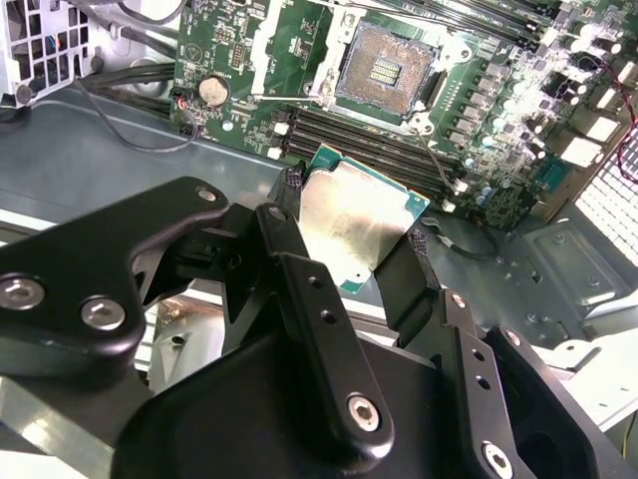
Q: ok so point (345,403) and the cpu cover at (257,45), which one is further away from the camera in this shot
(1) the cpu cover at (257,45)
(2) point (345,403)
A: (1) the cpu cover at (257,45)
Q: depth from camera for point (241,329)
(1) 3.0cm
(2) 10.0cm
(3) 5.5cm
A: (2) 10.0cm
